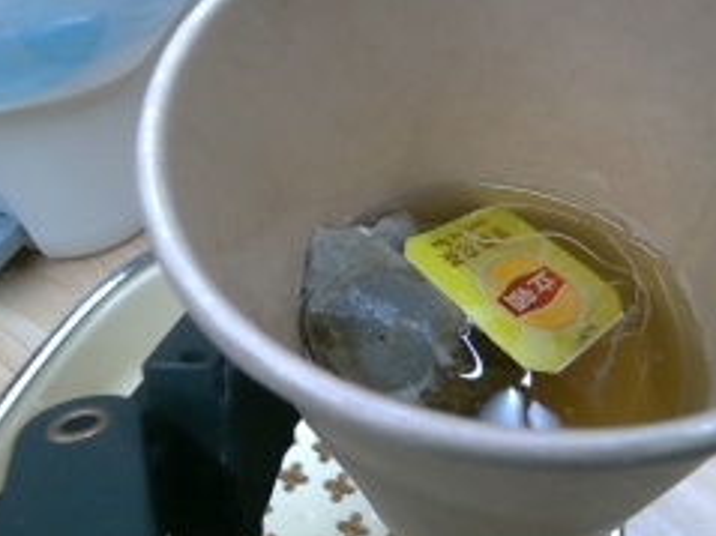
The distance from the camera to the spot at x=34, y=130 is 29.7 cm.
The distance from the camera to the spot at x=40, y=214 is 33.8 cm.
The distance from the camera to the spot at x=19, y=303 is 34.9 cm.
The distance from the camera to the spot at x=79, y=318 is 33.9 cm.
